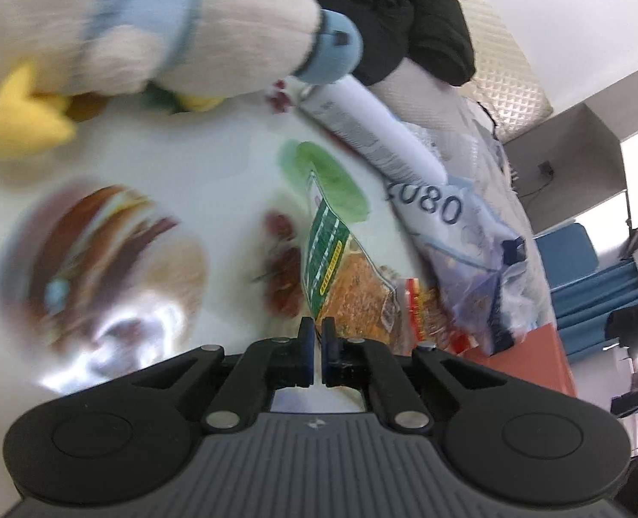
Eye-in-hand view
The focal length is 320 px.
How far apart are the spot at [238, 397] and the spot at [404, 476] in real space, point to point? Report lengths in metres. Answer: 0.041
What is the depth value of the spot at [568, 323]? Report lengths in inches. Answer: 70.5
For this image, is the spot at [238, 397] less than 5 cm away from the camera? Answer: No
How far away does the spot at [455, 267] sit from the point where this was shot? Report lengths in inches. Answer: 11.8
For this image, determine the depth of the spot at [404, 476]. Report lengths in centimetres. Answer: 4.4
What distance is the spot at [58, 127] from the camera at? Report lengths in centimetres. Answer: 8.7
